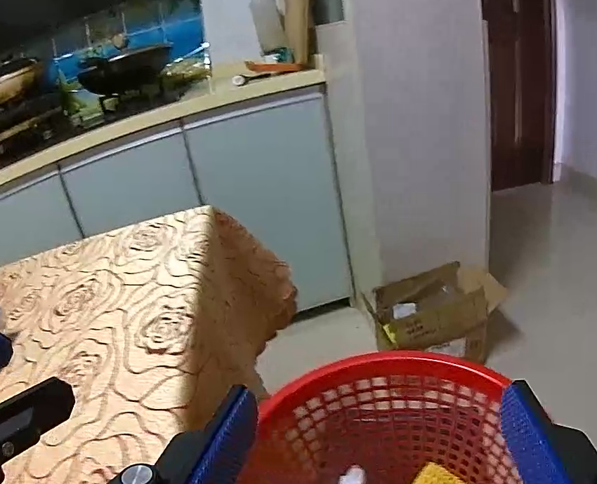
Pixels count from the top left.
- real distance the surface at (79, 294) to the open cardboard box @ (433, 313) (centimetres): 77
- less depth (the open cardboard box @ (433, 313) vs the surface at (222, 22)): open cardboard box @ (433, 313)
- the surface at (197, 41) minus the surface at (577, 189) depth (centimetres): -44
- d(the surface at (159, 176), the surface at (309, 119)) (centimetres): 42
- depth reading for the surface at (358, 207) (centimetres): 110
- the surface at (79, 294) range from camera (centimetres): 46
